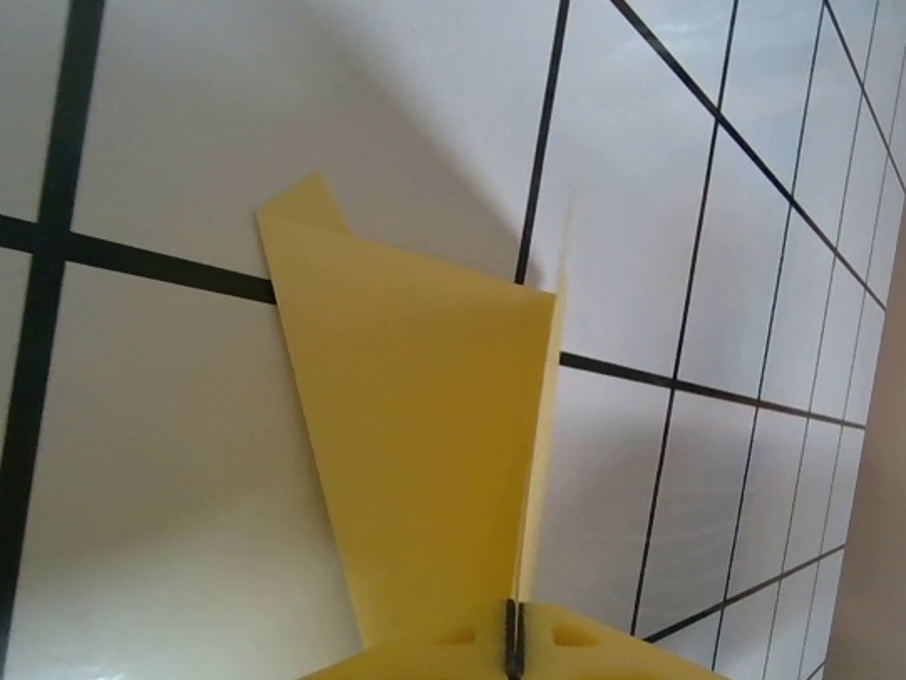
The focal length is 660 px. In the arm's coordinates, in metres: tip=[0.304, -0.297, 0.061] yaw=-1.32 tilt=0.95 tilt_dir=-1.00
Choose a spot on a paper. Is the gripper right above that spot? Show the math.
Paper: at (416, 424)
Spot straight below the gripper: (297, 542)
Offset right in the picture: about 0.028 m
Offset up in the picture: about 0.019 m
Picture right, in the arm's axes = (cos(yaw), sin(yaw)) = (cos(-1.32), sin(-1.32)) = (0.248, -0.969)
Picture up, in the arm's axes = (-sin(yaw), cos(yaw)) = (0.969, 0.248)
Move = offset right * picture right + offset up * picture up = 0.028 * (0.248, -0.969) + 0.019 * (0.969, 0.248) = (0.025, -0.022) m
New position = tip + move = (0.304, -0.297) + (0.025, -0.022) = (0.329, -0.319) m
Length of the move = sqrt(0.025^2 + (-0.022)^2) = 0.033 m
Lined up (within 0.02 m)? 0.033 >= 0.02, so no
